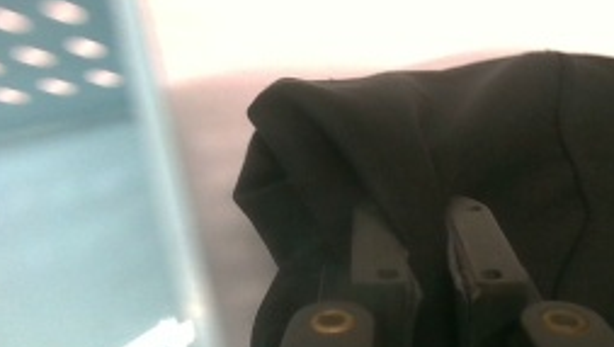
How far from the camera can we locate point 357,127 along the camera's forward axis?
0.111 m

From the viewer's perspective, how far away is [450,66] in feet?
0.721

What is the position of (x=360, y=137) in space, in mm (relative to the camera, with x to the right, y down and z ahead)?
(11, -7, 109)

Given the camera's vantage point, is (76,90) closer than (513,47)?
Yes

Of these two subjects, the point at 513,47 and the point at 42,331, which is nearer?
the point at 42,331

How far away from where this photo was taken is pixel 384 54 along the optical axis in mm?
221

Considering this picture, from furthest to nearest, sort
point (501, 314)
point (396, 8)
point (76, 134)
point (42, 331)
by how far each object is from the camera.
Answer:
point (396, 8), point (76, 134), point (42, 331), point (501, 314)

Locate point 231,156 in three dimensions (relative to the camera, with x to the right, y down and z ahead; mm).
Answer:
(-27, -6, 202)

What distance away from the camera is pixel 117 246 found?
0.602 ft

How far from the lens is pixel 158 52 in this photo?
21.6 centimetres

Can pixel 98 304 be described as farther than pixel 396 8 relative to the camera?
No

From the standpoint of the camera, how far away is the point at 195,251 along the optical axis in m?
0.188

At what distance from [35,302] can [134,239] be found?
0.036 m

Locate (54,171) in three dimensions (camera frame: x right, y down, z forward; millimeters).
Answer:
(-87, 0, 193)

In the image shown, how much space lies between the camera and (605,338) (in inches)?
2.45

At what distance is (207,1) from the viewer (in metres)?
0.226

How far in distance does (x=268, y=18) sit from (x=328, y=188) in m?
0.130

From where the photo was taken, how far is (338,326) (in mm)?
71

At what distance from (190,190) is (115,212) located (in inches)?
1.03

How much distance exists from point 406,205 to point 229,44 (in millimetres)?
142

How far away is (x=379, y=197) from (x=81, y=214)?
4.97 inches

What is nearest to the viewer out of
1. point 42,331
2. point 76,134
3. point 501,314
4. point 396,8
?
point 501,314

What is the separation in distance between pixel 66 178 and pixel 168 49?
0.063 metres
